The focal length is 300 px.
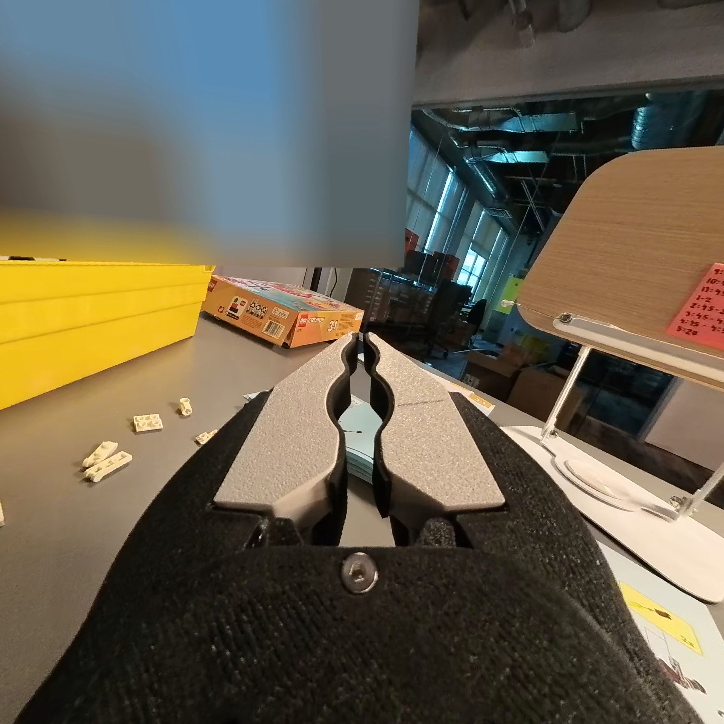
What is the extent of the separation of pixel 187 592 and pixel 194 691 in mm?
12

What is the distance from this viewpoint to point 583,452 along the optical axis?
439 mm

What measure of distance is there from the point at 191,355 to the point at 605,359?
175.90 inches

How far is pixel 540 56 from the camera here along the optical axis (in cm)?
227.6

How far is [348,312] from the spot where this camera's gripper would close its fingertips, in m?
0.472

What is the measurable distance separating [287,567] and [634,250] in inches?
17.76

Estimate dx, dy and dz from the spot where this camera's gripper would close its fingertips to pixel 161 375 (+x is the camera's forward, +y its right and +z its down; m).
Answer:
(0.147, -0.198, 0.026)

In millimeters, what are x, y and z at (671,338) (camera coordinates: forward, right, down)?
(296, 302, -23)

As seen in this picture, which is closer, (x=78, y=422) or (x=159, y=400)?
(x=78, y=422)

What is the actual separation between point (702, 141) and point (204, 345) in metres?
4.650

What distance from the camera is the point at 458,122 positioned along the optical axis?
11.251 ft

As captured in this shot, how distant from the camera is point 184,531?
0.197ft

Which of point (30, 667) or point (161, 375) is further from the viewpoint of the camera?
point (161, 375)

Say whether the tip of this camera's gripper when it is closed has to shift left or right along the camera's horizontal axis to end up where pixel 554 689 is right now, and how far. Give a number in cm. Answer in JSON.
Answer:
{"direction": "right", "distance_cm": 2.5}

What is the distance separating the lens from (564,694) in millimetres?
38

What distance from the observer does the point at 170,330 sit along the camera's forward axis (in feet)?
1.157

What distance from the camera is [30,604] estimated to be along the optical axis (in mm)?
119

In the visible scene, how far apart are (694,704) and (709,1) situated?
10.852 feet

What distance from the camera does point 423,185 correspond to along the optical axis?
4.943 metres

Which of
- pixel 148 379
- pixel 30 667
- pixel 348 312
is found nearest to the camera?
pixel 30 667

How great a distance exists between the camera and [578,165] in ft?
13.260

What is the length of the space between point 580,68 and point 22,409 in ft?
11.034

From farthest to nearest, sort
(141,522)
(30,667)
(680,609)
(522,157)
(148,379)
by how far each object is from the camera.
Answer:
(522,157) > (148,379) > (680,609) > (30,667) > (141,522)

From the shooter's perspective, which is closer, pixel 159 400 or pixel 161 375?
pixel 159 400

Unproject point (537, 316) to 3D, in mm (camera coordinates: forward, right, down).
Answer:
(381, 220, -57)

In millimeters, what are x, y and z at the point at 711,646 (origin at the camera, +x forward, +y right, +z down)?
(191, 220, 179)

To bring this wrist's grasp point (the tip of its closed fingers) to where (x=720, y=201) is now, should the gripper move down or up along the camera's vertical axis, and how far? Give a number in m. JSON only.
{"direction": "up", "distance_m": 0.146}
